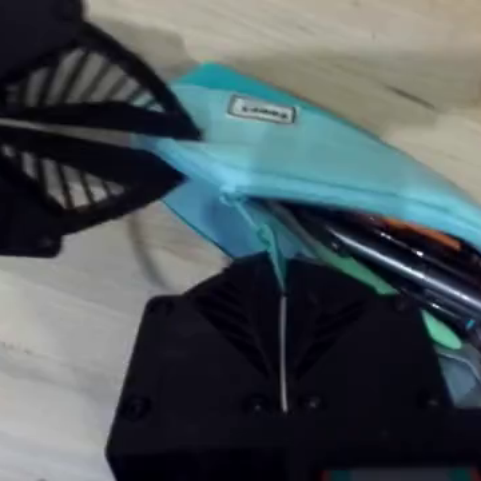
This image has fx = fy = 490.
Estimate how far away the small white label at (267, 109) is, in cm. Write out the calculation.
Actual size ≈ 3.2 cm
Opposite edges: (227, 104), (295, 114)
Size in pixels = √((295 − 227)² + (114 − 104)²) = 69 px
Distance from the camera = focal length × actual size / size in pixels = 490 × 3.2 / 69 = 22.7 cm
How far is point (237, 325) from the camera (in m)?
0.157
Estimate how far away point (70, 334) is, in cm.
30.2
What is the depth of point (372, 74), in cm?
27.0
